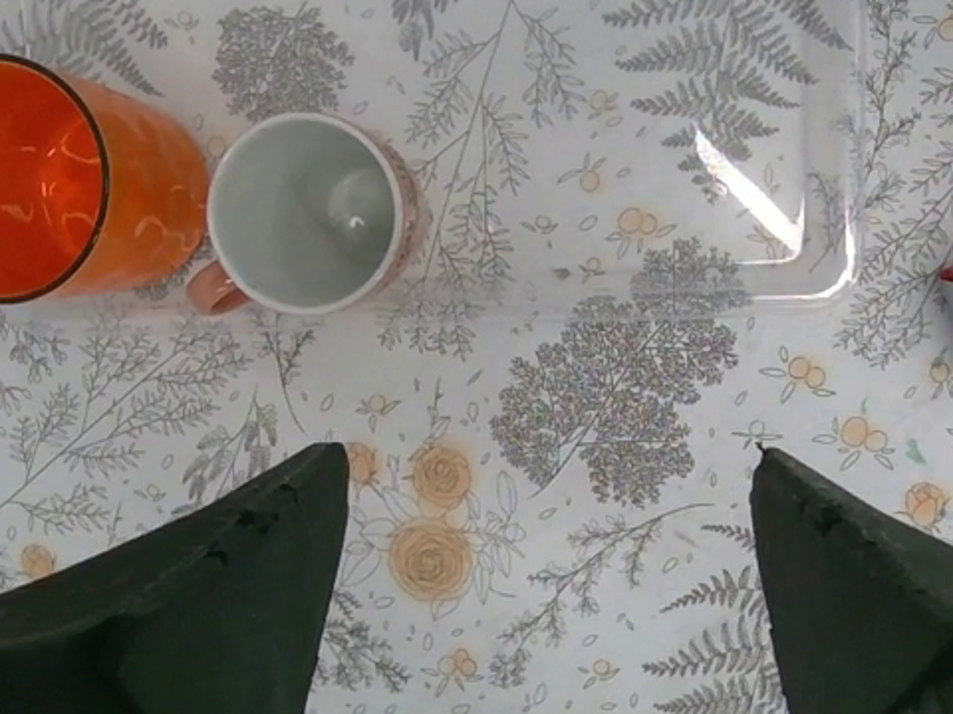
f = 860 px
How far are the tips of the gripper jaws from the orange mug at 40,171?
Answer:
32.6cm
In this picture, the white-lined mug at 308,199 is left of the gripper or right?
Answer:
left
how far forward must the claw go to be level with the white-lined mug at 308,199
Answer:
20.3cm
